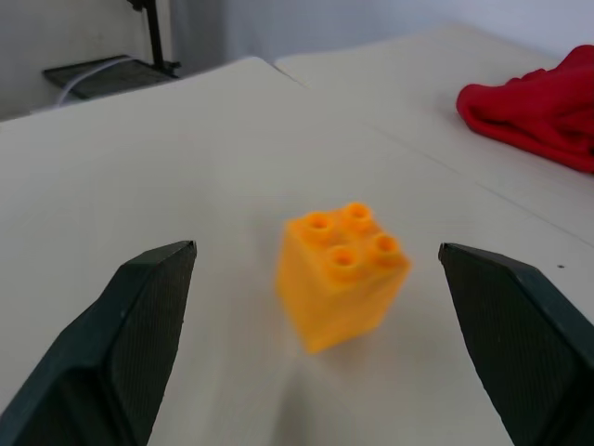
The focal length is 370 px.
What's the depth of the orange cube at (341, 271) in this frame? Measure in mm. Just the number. 119
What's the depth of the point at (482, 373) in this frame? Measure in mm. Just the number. 78
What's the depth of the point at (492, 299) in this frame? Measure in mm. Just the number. 76
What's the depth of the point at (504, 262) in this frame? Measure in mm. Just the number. 76
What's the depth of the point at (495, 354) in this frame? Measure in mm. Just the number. 74
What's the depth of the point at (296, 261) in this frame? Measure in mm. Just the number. 133
